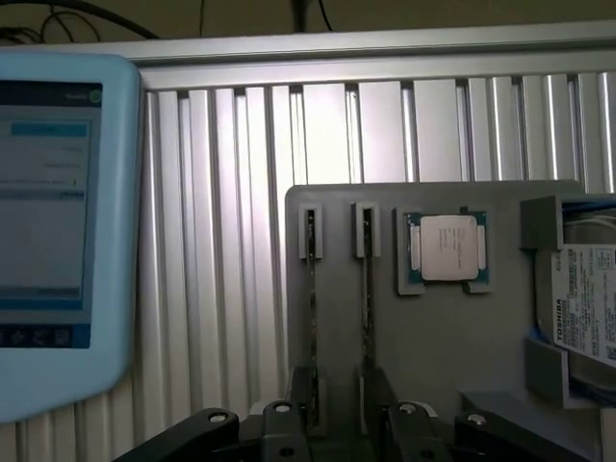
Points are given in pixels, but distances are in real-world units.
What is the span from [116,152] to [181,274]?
9.0 cm

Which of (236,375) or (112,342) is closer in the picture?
(112,342)

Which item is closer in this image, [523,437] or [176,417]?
[523,437]

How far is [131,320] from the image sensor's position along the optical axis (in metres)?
0.237

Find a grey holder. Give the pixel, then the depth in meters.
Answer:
(433, 338), 0.257 meters

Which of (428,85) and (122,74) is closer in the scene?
(122,74)

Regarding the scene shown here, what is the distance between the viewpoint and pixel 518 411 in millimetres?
228

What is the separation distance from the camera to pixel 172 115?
268mm

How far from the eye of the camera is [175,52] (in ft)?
0.875

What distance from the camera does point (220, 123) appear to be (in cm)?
26.9

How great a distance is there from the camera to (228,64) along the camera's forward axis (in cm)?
27.4

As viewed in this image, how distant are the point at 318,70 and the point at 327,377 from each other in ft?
0.704

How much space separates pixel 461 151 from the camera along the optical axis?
0.888 ft

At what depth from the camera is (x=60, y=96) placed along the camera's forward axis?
236 mm

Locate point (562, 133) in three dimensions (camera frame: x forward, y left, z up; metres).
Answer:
(0.270, -0.184, 0.074)

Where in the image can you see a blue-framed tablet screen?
(58, 222)

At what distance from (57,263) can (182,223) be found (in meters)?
0.079

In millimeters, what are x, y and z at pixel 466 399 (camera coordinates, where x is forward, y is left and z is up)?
(250, -106, -109)

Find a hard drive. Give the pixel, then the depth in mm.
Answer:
(587, 299), 206 mm

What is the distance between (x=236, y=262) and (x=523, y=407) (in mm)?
208

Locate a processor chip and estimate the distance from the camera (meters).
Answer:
(448, 247), 0.245 meters

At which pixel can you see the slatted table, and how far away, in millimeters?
[241, 241], 267 millimeters
